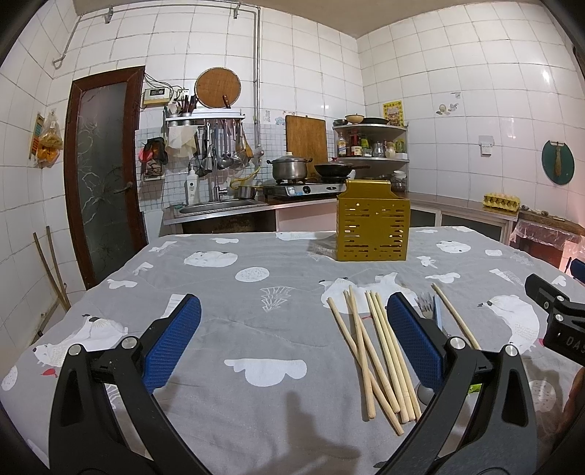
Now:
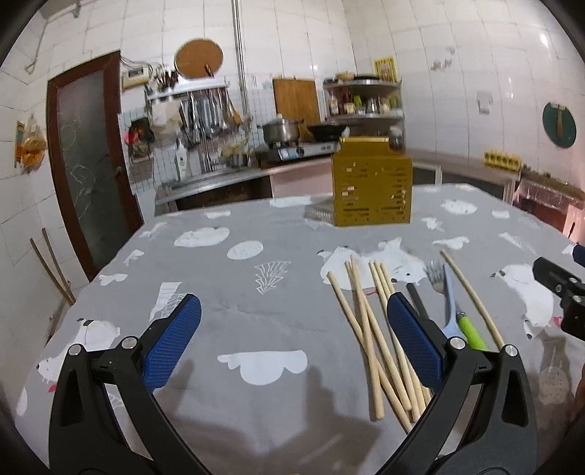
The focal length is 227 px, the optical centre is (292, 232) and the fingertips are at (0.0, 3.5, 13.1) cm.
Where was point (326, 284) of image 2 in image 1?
[326, 308]
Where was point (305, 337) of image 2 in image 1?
[306, 351]
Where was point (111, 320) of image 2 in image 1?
[118, 320]
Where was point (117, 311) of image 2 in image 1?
[125, 314]
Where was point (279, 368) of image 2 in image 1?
[281, 373]
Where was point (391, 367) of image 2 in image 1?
[381, 376]
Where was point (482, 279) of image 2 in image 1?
[469, 308]
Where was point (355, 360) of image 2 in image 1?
[350, 371]
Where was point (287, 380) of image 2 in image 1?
[288, 384]
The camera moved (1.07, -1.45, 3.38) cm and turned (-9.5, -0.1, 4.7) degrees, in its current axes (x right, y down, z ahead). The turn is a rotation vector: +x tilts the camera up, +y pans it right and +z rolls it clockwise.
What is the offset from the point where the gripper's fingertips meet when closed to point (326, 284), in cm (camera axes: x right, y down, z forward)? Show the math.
In image 1: (326, 308)
Lens distortion: too large to triangulate
Estimated depth ≈ 27.0 cm
Right of the camera ≈ 4.2 cm
Down from the camera ≈ 6.4 cm
Offset = (right, down, depth) − fingertips = (4.2, 6.4, 27.0) − (0.0, 3.5, 13.1) = (4.2, 2.9, 13.9) cm
Between the fingers? no
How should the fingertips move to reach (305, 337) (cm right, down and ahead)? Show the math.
In image 1: (306, 351)
Lens distortion: too large to triangulate
Estimated depth ≈ 19.9 cm
Right of the camera ≈ 1.3 cm
Down from the camera ≈ 10.0 cm
Offset = (right, down, depth) − fingertips = (1.3, 10.0, 19.9) − (0.0, 3.5, 13.1) = (1.3, 6.5, 6.8) cm
Between the fingers? no
